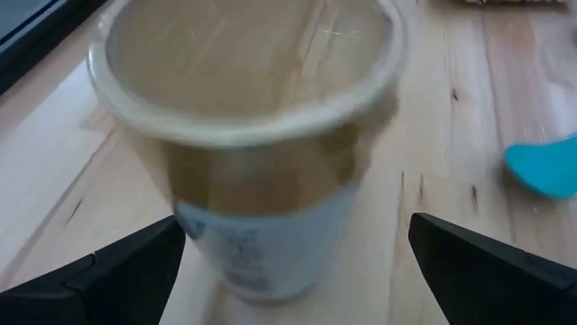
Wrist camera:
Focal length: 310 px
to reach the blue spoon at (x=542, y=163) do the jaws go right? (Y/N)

Y

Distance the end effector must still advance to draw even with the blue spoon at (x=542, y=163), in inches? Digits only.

2.3

